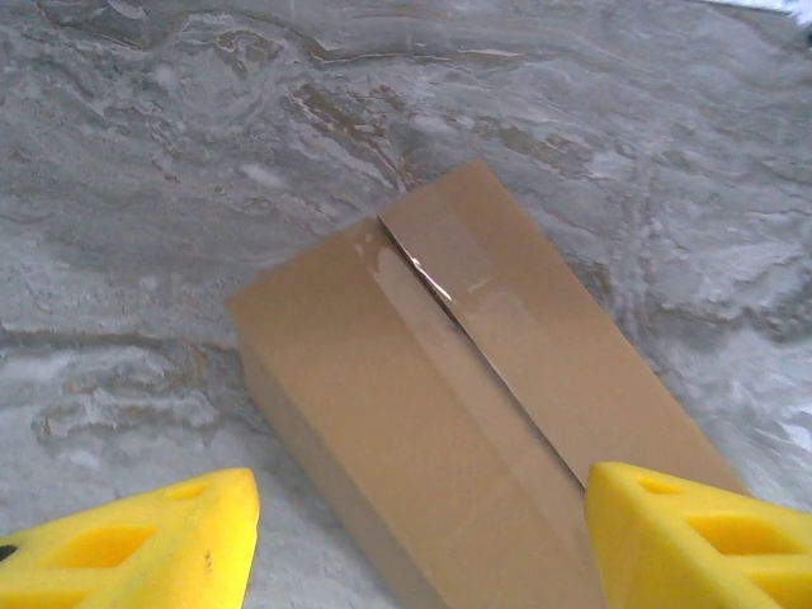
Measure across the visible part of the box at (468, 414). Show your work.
Real size ≈ 16.1 cm
Edges: (327, 238), (596, 573)
Size in pixels = √((596 - 327)² + (573 - 238)²) = 430 px
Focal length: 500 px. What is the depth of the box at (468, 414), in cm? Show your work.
Distance from the camera = focal length × real size / size in pixels = 500 × 16.1 / 430 = 18.7 cm
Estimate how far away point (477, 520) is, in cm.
17.7
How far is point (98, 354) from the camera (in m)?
0.314
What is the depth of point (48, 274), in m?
0.321
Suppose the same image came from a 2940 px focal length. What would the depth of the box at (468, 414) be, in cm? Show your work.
Distance from the camera = focal length × real size / size in pixels = 2940 × 16.1 / 430 = 110.1 cm
